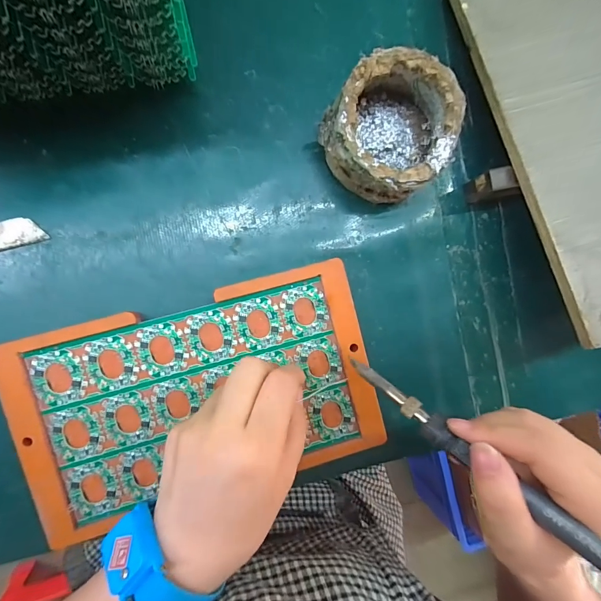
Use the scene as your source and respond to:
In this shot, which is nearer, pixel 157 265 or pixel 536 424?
pixel 536 424

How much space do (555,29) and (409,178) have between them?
0.161 meters

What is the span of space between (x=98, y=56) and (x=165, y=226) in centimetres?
9.8

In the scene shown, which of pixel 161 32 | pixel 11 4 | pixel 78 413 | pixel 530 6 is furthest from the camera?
pixel 530 6

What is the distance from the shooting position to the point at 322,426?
249 mm

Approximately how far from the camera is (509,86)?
25.4 centimetres

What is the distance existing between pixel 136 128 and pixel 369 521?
41.1cm

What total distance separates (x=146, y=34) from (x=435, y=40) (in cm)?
20.6

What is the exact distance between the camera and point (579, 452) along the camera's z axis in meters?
0.178

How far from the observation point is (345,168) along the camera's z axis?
24.4cm

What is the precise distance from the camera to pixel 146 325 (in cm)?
23.2

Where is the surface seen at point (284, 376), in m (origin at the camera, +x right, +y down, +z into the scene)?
(-0.009, 0.040, 0.180)

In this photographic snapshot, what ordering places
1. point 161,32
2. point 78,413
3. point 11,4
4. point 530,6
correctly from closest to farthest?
point 11,4 → point 161,32 → point 78,413 → point 530,6

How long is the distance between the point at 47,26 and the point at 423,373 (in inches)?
12.20

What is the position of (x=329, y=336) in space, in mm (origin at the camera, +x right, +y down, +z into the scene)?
(21, 27, 252)

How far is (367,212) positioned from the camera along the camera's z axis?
0.885ft

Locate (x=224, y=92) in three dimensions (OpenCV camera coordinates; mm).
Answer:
(-54, -146, 256)

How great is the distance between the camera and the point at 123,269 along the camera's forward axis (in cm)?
24.2

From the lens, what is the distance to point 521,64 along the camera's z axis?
260mm

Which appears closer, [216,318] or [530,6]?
[216,318]

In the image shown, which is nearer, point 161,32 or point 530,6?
point 161,32

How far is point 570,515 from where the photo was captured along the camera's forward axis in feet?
0.543

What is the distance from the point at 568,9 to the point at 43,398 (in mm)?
456
